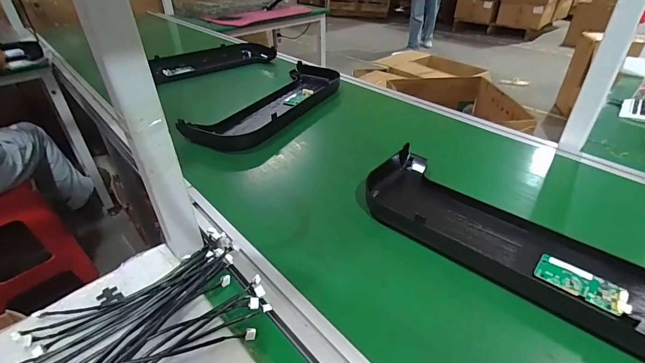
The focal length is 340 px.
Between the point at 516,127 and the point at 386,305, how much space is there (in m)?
1.268

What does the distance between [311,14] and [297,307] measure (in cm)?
216.8

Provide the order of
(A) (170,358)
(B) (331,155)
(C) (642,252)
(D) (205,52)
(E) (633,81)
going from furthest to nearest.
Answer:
(D) (205,52)
(E) (633,81)
(B) (331,155)
(C) (642,252)
(A) (170,358)

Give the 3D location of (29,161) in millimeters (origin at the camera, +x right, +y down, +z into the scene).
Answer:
(-1085, -73, 1277)

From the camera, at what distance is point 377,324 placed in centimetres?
42.8

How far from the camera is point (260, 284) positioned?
44.5 centimetres

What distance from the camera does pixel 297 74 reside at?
42.99 inches

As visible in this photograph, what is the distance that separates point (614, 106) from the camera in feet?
2.871

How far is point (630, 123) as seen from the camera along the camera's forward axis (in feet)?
2.717

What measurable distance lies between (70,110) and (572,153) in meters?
1.827

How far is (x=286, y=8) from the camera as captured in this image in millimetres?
2225

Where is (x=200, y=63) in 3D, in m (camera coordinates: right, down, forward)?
(-0.439, -0.426, 1.247)

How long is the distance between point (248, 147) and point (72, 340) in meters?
0.473

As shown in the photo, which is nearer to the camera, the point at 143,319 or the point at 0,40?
the point at 143,319

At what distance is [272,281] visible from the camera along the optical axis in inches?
17.75

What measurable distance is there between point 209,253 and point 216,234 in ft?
0.106

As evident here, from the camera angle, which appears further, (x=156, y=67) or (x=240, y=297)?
(x=156, y=67)

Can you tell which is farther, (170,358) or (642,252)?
(642,252)

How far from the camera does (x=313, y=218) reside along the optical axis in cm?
56.2

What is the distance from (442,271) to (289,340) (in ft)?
0.708

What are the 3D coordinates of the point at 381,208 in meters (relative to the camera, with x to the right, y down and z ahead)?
(0.093, 0.043, 0.548)

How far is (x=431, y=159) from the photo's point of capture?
0.867m

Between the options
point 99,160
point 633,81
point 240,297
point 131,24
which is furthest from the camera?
point 99,160
